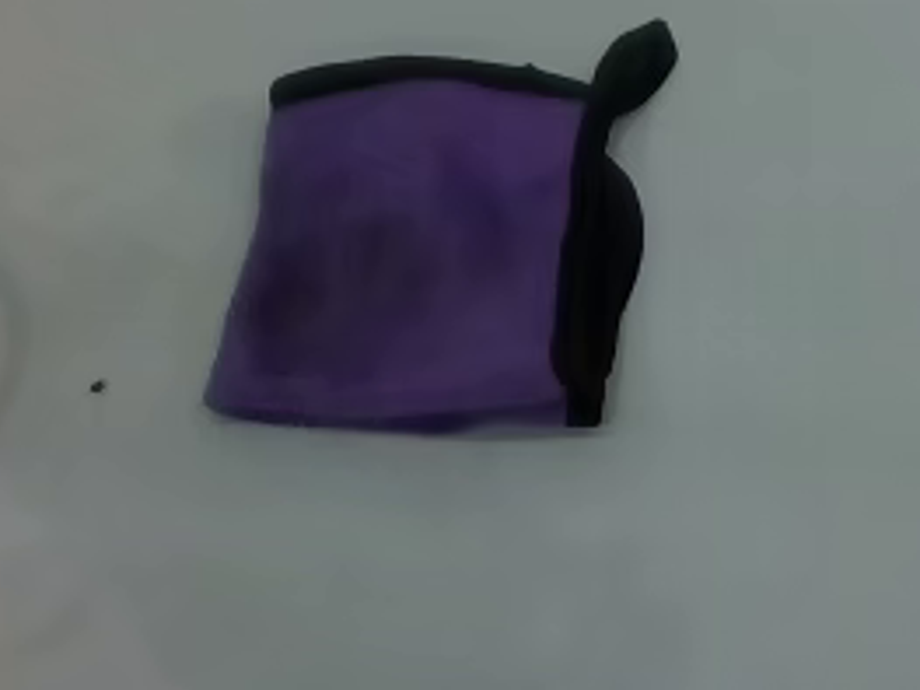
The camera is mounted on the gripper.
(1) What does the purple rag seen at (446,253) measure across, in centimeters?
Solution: about 11.4 centimeters
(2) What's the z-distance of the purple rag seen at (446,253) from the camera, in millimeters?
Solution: about 604 millimeters
